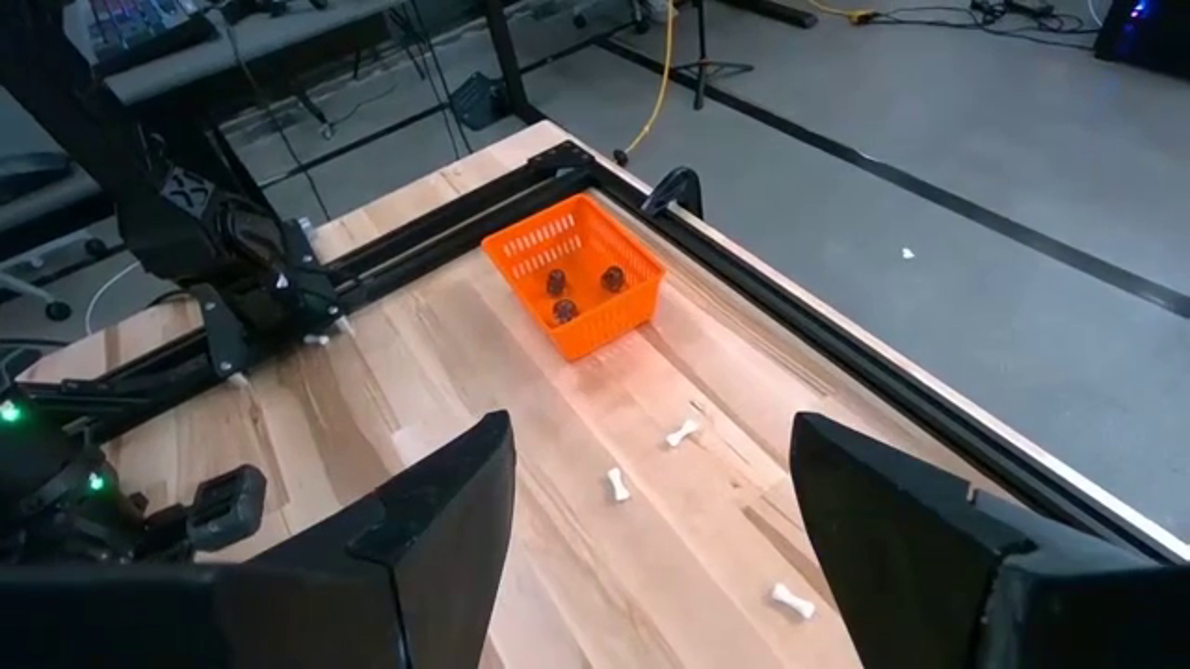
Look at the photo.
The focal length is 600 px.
Operator: Taking the camera as the origin, where is the small white bone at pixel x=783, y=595? Express it as x, y, z in cm along x forward, y left, z up.
Robot: 36.2, -10.7, -15.8
